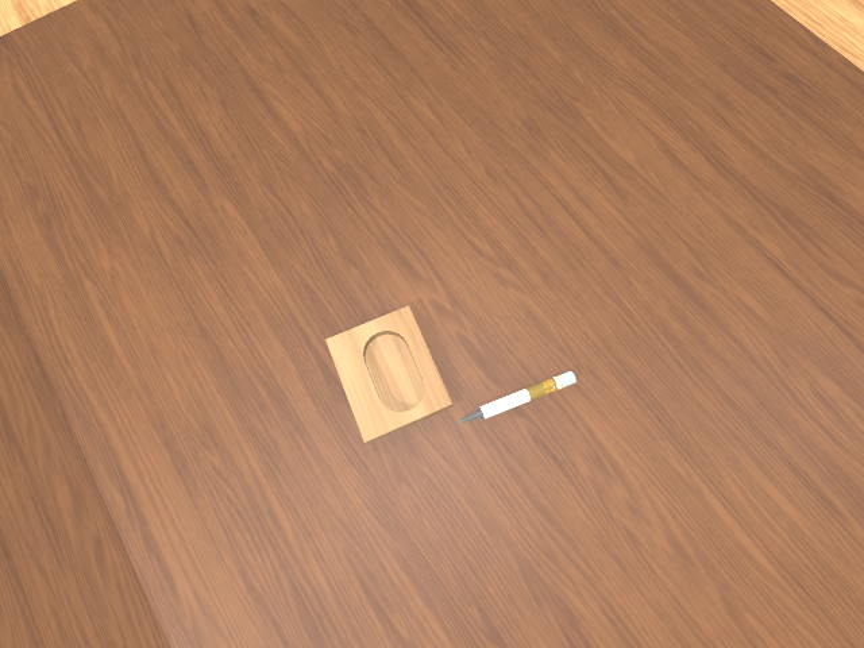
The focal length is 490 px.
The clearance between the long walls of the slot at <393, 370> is 3.8 cm.
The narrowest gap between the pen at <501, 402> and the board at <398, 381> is 1.3 cm.
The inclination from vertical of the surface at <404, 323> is 90°.
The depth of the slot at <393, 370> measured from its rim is 1.0 cm.
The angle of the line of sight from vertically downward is 19°.
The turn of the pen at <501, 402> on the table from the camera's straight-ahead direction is 73°.
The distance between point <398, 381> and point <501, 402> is 8.5 cm.
